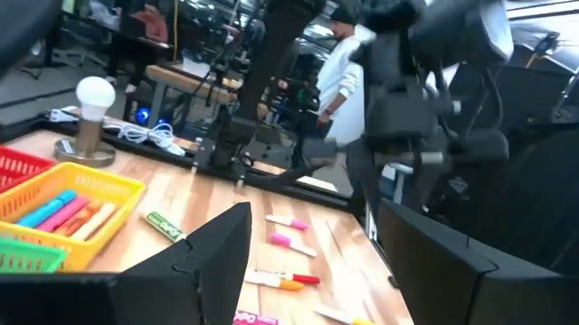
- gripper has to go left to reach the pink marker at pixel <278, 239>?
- yes
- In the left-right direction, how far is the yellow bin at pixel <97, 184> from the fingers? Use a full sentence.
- The TCP must translate sideways to align with the yellow bin at pixel <97, 184>, by 293 mm left.
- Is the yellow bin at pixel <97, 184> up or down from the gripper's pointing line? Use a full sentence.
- In the gripper frame, the vertical direction toward the yellow bin at pixel <97, 184> is down.
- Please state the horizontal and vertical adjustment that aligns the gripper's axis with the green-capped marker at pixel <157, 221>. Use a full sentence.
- The sideways and vertical offset from the gripper's axis to the green-capped marker at pixel <157, 221> is 210 mm left and 172 mm down.
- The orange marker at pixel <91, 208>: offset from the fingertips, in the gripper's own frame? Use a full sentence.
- Using the gripper's own axes, the move from the fingertips to the orange marker at pixel <91, 208> is 287 mm left, 138 mm down and 258 mm forward.
